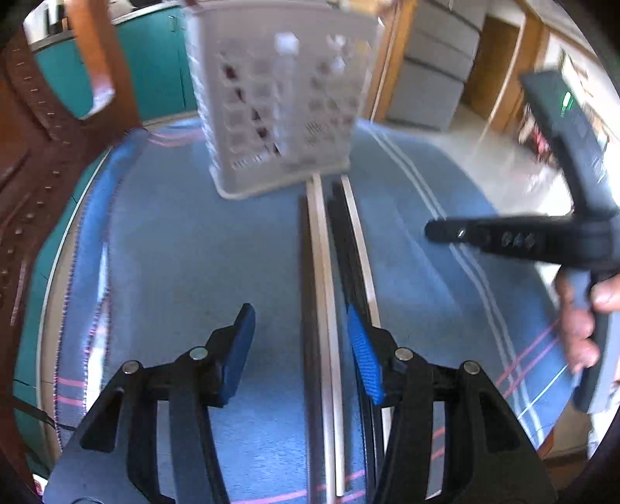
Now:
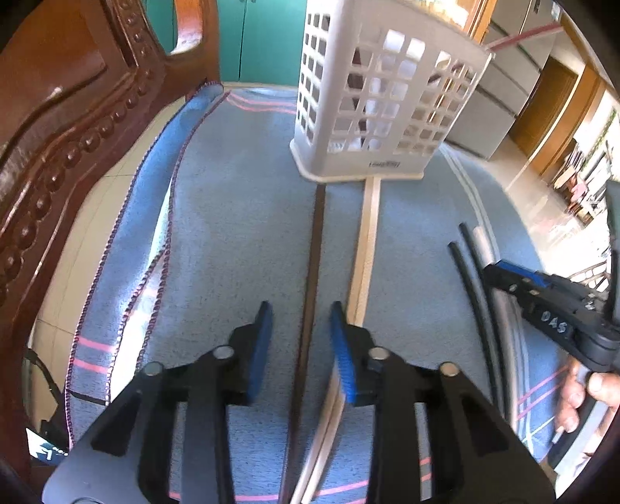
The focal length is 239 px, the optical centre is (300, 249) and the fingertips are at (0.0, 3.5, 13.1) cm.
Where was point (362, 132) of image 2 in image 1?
[263, 140]
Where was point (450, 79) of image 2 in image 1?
[340, 61]
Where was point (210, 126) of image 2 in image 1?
[136, 171]
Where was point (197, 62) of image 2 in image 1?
[114, 116]
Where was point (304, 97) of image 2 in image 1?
[203, 122]
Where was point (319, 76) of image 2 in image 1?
[204, 100]
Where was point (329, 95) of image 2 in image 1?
[214, 116]
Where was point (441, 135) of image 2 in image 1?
[352, 119]
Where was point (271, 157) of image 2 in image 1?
[196, 185]
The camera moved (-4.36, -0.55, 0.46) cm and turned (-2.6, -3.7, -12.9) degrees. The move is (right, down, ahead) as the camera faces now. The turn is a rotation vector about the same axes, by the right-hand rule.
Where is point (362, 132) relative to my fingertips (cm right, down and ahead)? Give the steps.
In image 1: (263, 140)
Lens distortion: too large to triangulate
Depth by eye ~ 15.4 cm
Right of the camera ~ 4.5 cm
Down from the camera ~ -8.5 cm
Offset = (right, down, depth) - fingertips = (4.5, -8.5, 15.4) - (0.0, 3.5, 13.1) = (4.5, -12.0, 2.3) cm
Between the fingers? no
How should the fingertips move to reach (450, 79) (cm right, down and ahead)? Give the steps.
In image 1: (340, 61)
Lens distortion: too large to triangulate
Depth by eye ~ 11.4 cm
Right of the camera ~ 11.0 cm
Down from the camera ~ -12.5 cm
Offset = (right, down, depth) - fingertips = (11.0, -12.5, 11.4) - (0.0, 3.5, 13.1) = (11.0, -16.0, -1.7) cm
Between the fingers? no
